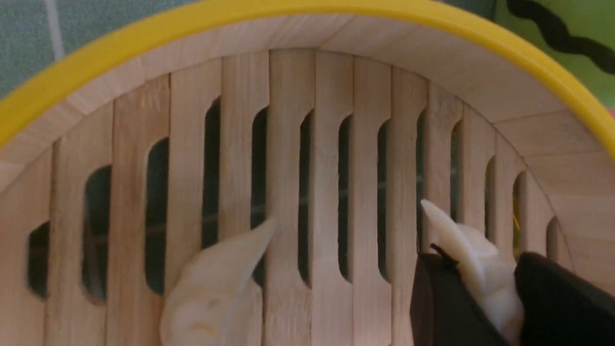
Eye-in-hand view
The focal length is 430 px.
Q1. Say the depth of the spot at 187,187. Use cm. A rough figure will do. Return JSON.
A1. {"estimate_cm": 12}

Q2. How far apart are the spot at 412,276 and the spot at 560,216 in real space, point to point? Use cm. A rough figure will do. Return JSON.
A2. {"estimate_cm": 6}

Q3. From where this photo was taken, how far away is the spot at 461,295? Use cm. A rough figure will do. Return JSON.
A3. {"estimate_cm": 9}

Q4. depth from camera for the spot at 560,216
Use cm. A rough figure will do. Return JSON.
A4. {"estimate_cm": 16}

Q5. What distance is there between the spot at 187,187 and the spot at 383,294? Use cm. A rough figure will do. Return JSON.
A5. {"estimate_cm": 7}

Q6. How far from the camera would you say the spot at 412,276 is? Use cm. A rough figure will do. Return JSON.
A6. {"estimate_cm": 14}

Q7. Which sits closer to the camera, the spot at 507,165 or the spot at 68,258, in this frame? Return JSON.
A7. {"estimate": "spot at 68,258"}

